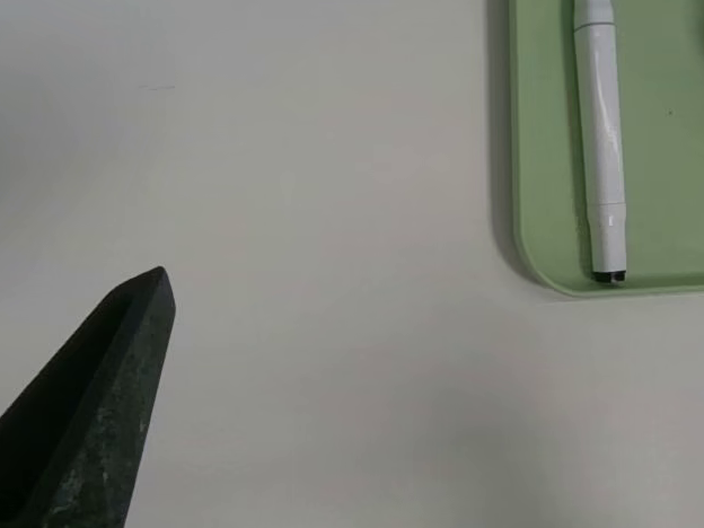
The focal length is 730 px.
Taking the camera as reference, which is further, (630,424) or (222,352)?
(630,424)

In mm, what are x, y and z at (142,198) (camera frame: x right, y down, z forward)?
(-86, -27, 307)

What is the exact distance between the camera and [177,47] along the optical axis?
0.310 meters

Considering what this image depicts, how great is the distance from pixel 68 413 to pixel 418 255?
0.829 feet

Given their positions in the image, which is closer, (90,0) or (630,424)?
(90,0)

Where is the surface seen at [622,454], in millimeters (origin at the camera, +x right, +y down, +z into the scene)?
(137, 96, 356)

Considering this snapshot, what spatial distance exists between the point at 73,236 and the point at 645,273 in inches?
10.33

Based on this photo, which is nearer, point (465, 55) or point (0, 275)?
point (0, 275)

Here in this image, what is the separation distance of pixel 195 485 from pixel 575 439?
0.183 m

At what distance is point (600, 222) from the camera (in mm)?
335

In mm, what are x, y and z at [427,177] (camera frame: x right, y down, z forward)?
(35, -39, 333)

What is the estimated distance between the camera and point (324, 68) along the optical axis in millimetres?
322

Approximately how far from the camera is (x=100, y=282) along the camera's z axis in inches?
11.96

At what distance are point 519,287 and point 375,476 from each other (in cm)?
11.2

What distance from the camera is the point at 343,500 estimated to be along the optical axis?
1.072 feet

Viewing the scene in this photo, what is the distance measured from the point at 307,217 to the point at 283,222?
1.1cm

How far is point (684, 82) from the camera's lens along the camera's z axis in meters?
0.355

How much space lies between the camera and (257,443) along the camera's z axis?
31.8 cm

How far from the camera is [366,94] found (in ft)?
1.071

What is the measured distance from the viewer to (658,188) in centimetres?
35.2

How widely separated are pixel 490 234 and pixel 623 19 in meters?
0.122
